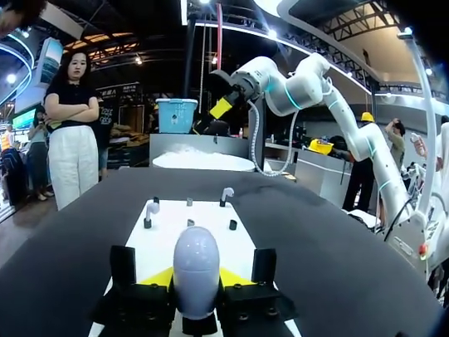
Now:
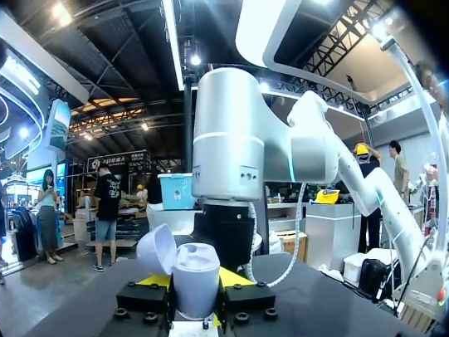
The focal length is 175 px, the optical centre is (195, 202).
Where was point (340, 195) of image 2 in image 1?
[334, 149]
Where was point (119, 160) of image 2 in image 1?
[109, 93]
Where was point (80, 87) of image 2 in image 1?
[74, 24]
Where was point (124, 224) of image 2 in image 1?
[115, 153]
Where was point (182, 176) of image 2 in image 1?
[180, 101]
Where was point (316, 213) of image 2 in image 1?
[308, 159]
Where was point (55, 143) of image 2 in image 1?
[46, 79]
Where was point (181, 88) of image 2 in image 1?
[184, 23]
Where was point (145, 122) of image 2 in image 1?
[139, 56]
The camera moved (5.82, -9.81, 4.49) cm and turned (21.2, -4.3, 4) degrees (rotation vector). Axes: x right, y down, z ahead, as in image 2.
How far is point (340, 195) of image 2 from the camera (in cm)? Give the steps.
Same point in image 1: (334, 149)
Lens distortion: too large to triangulate
Depth by eye ≈ 153.5 cm
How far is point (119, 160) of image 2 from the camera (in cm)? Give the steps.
Same point in image 1: (109, 93)
Lens distortion: too large to triangulate
Depth by eye ≈ 573.8 cm
